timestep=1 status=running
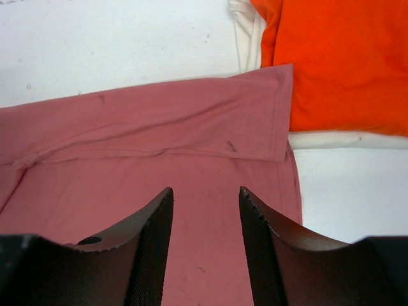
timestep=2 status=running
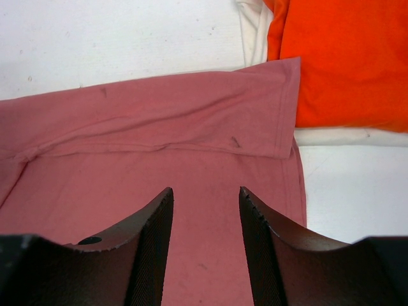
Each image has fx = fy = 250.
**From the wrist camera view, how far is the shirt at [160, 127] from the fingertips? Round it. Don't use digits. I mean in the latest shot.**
twenty-three centimetres

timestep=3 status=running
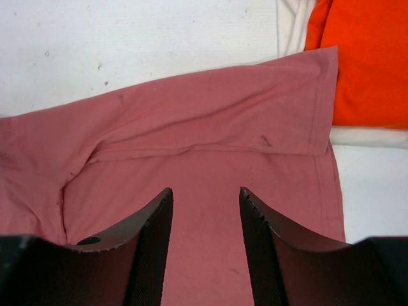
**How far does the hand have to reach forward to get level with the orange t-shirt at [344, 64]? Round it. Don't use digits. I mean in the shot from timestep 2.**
nineteen centimetres

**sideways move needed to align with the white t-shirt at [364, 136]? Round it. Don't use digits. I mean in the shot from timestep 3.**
right by eighteen centimetres

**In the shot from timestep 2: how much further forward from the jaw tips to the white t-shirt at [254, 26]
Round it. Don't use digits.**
twenty-seven centimetres

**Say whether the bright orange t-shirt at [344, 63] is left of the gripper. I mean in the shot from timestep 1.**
no

